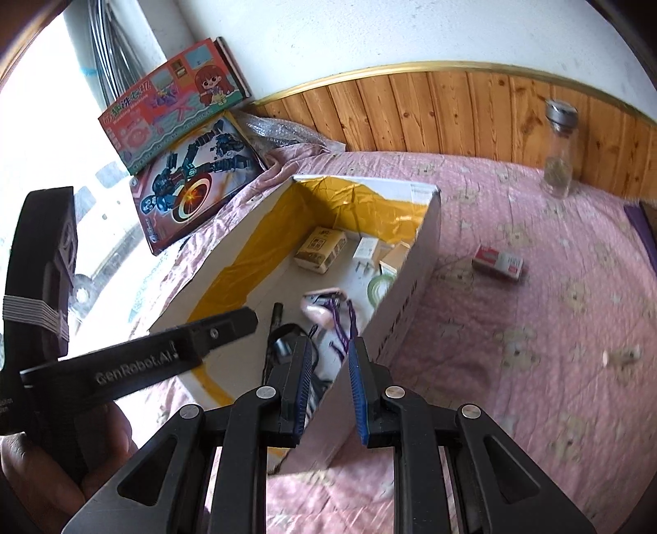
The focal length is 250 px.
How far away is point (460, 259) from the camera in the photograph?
0.317 m

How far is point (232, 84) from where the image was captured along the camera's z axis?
2.008ft

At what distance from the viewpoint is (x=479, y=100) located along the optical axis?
355 millimetres

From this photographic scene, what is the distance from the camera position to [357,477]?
0.190m

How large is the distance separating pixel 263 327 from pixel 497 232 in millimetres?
379

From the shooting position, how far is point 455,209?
1.251ft

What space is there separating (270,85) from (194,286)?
694mm

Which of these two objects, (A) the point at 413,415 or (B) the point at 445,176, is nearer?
(A) the point at 413,415

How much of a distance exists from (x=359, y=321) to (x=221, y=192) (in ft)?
1.885

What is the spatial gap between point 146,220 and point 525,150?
103.8 cm

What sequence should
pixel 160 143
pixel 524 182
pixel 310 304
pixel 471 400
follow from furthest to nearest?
pixel 160 143 → pixel 524 182 → pixel 310 304 → pixel 471 400

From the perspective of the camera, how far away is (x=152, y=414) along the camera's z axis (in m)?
0.305

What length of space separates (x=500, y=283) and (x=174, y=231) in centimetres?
78.3

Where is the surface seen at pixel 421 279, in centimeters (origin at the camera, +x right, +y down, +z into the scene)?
(9.6, 0.1, 25.0)

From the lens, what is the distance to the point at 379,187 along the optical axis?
0.294m

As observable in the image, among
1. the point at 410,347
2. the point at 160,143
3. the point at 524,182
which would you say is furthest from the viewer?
the point at 160,143

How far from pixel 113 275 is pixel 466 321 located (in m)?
1.197

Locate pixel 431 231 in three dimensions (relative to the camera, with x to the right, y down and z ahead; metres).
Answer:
(0.106, -0.048, 0.242)

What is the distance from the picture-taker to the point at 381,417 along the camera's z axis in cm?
7.1

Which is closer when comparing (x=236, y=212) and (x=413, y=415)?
(x=413, y=415)

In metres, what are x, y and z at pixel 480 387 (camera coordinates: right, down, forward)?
(0.155, 0.111, 0.208)

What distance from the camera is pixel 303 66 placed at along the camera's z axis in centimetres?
50.5

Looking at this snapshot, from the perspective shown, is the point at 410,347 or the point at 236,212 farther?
the point at 236,212
